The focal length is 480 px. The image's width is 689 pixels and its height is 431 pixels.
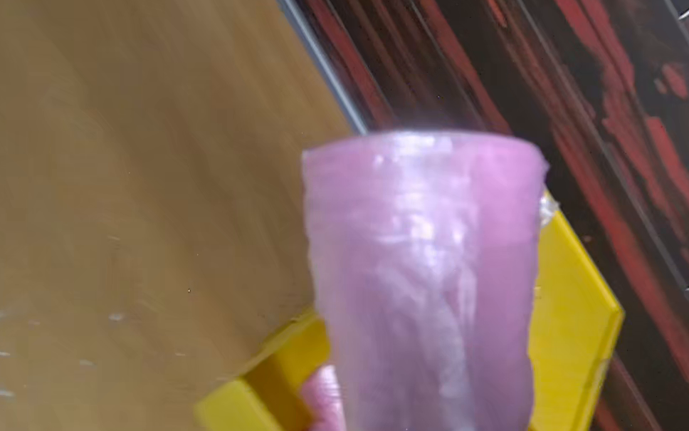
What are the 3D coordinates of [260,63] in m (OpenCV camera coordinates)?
(-0.095, -0.170, 0.630)

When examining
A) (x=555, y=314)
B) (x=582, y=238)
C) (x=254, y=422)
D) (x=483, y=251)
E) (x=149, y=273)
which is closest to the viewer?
(x=483, y=251)

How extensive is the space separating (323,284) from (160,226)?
41.7 centimetres

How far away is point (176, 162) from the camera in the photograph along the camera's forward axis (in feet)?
1.65

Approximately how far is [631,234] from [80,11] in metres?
0.59

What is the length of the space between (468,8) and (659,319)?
1.294ft

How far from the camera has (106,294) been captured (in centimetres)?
41.3

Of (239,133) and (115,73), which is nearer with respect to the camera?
(115,73)

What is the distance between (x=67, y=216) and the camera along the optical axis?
1.397 ft

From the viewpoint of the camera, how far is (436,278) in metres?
0.07

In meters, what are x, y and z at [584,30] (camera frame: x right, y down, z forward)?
(0.246, -0.174, 0.467)

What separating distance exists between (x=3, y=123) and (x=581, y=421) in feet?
1.61

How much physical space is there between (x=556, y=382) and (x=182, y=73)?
46.8cm

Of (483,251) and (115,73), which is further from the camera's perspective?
(115,73)

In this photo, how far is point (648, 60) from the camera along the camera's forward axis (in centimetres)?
43.2

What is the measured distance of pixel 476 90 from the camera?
1.868ft

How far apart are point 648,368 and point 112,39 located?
2.176 feet

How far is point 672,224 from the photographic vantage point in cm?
44.8

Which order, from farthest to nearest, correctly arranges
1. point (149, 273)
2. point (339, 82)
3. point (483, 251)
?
point (339, 82), point (149, 273), point (483, 251)

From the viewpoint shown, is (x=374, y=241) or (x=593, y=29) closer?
(x=374, y=241)

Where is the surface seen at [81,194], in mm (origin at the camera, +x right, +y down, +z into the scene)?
(-210, -13, 440)

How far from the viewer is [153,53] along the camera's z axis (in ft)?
1.79

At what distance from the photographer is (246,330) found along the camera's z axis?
460 mm
